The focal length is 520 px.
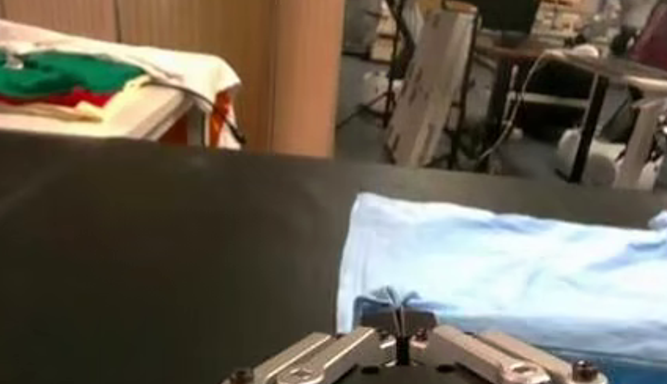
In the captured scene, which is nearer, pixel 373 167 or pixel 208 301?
pixel 208 301

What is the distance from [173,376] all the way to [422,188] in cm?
34.0

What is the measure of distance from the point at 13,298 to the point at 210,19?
157.3cm

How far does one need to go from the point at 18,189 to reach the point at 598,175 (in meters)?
2.592

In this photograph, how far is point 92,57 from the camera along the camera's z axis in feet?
2.617

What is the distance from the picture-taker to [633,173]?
1768mm

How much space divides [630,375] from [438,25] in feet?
8.560

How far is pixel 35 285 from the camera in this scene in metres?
0.350

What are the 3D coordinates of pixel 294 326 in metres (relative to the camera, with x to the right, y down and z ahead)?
(-0.024, 0.085, 0.330)

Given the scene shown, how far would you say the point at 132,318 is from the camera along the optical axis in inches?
12.86

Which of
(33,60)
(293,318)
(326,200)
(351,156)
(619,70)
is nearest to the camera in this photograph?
(293,318)

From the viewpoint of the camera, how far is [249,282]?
37.0 centimetres

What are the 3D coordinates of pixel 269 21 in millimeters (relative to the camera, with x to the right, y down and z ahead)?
(-219, -597, 1841)

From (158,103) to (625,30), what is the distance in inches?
113.22

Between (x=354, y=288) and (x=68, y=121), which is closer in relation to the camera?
(x=354, y=288)

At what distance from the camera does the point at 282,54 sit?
1784 mm

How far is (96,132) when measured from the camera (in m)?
0.621

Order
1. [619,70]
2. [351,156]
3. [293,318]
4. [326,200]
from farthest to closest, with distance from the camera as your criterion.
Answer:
[351,156]
[619,70]
[326,200]
[293,318]

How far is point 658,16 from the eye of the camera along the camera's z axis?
6.023 feet

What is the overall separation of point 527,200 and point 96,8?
1561 millimetres

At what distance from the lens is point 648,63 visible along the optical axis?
178.3 cm

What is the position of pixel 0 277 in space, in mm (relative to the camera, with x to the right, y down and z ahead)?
(-217, 56, 355)

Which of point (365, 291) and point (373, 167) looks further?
point (373, 167)
